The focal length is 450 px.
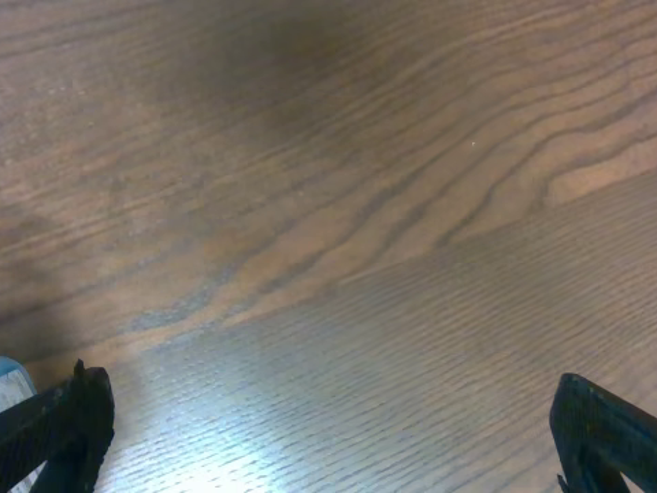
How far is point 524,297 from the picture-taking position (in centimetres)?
28.5

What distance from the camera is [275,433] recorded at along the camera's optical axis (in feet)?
0.881

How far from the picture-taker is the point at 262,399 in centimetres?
26.9

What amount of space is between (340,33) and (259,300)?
17.6cm

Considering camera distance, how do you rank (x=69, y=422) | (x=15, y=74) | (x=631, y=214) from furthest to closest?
1. (x=631, y=214)
2. (x=15, y=74)
3. (x=69, y=422)

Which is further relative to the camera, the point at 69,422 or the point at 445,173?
the point at 445,173

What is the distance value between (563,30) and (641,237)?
14.9 centimetres

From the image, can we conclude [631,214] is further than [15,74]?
Yes

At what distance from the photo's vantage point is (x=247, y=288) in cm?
27.0

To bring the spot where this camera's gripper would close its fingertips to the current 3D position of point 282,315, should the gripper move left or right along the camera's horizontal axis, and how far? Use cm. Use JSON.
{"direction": "left", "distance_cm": 2.8}

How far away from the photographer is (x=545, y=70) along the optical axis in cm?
29.2

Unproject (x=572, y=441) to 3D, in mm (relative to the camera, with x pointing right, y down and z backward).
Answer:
(49, 39, -88)

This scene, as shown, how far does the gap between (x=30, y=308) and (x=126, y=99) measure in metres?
0.136

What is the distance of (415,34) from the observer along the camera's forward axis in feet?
0.936

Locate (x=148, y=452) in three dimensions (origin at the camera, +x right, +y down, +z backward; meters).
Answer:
(-0.106, 0.122, -0.262)

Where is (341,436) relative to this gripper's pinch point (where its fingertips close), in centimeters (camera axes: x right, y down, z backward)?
(0.8, 8.2, -17.7)

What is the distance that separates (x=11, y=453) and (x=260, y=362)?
206 mm

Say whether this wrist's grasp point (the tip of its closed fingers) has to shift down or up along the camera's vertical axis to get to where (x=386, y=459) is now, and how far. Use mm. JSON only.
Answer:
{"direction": "down", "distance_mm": 97}

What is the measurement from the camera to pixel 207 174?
0.889ft

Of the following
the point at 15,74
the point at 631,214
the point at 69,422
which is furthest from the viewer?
the point at 631,214

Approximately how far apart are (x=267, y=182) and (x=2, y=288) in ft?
0.546

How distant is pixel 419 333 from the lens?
27.9cm

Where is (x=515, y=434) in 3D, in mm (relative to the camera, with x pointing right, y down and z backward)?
(120, 120, -282)

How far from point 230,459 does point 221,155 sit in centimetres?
18.3

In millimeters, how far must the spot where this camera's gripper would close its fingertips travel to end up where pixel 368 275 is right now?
184

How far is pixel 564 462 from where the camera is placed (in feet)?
0.299
